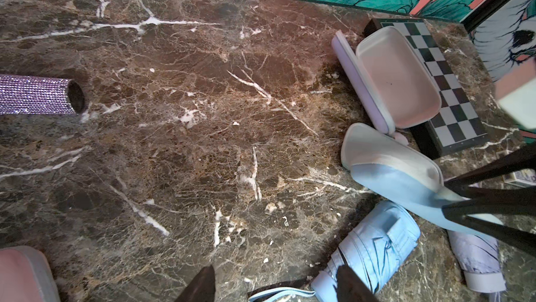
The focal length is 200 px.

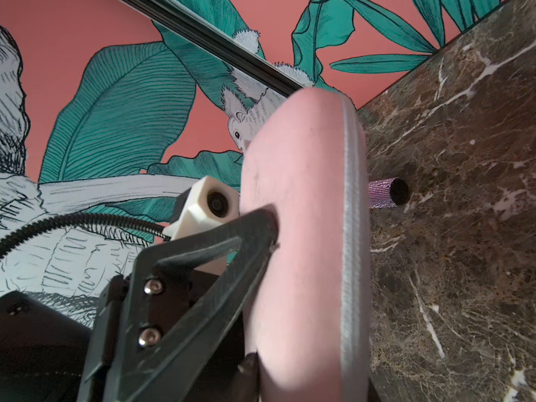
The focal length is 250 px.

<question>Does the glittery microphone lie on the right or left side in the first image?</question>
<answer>left</answer>
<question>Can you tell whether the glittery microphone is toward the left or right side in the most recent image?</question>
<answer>right</answer>
